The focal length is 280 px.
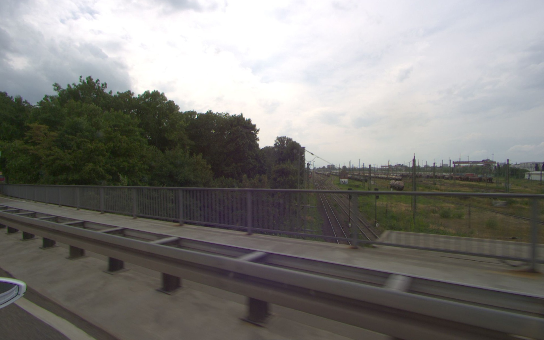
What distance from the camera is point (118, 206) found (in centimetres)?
944

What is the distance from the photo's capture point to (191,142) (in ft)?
176

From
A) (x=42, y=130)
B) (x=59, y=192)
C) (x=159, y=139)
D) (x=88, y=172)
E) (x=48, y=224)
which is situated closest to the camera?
(x=48, y=224)

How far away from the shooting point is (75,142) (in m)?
23.2

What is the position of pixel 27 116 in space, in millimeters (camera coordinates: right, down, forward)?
(-24727, -5688, 28073)

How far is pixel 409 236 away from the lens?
1459 inches

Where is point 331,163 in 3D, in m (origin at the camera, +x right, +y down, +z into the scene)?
(3.63, -0.68, 16.92)

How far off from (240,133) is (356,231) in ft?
96.9

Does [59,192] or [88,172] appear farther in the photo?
[88,172]

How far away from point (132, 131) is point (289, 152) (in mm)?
41403

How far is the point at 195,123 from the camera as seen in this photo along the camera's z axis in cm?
6075

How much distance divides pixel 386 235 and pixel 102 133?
1521 inches

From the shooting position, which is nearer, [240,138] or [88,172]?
[88,172]

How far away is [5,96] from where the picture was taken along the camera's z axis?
30860 mm

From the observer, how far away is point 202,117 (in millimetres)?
59289

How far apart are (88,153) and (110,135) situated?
2.57 meters

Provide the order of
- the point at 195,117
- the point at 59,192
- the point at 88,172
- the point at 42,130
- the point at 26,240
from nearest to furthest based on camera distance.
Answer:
the point at 26,240 < the point at 59,192 < the point at 88,172 < the point at 42,130 < the point at 195,117

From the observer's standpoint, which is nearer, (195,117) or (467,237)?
(467,237)

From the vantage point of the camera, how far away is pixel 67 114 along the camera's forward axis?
103 ft

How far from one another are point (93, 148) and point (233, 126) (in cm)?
3928

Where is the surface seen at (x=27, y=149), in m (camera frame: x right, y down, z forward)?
(-23.07, -2.31, 26.26)

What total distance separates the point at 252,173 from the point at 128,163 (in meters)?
31.6

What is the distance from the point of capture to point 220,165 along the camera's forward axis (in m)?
55.4
